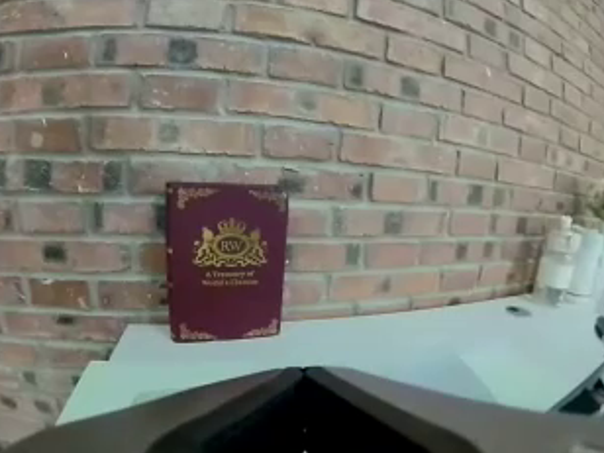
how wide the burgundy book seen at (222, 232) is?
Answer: The estimated width of the burgundy book seen at (222, 232) is 15.3 cm.
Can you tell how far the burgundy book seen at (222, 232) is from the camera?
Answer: The distance between the camera and the burgundy book seen at (222, 232) comes out to 37.2 cm.
